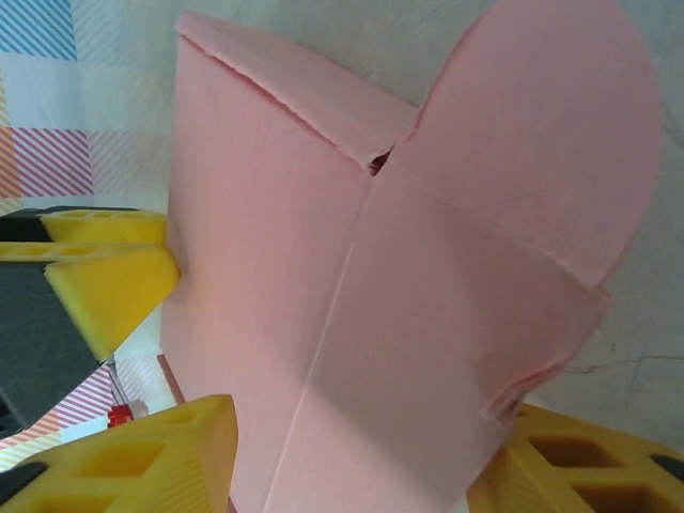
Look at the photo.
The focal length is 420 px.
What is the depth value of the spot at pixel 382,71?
about 121 mm
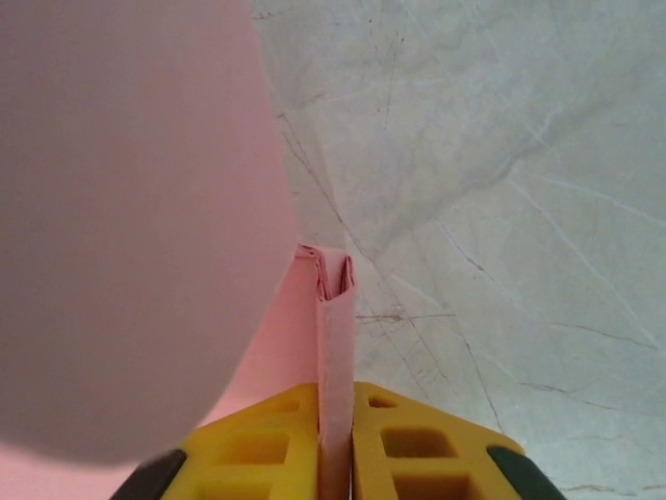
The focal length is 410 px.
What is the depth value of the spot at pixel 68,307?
about 113 mm
